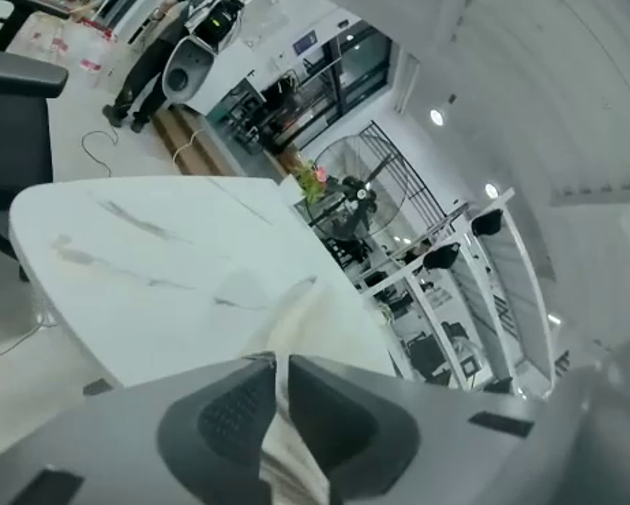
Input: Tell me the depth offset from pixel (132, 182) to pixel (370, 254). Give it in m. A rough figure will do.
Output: ~2.7 metres
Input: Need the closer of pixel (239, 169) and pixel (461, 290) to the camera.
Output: pixel (461, 290)
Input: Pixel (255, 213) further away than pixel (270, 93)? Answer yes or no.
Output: no
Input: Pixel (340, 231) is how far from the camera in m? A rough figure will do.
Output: ~1.6 metres
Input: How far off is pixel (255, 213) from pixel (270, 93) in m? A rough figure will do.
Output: ~3.9 metres
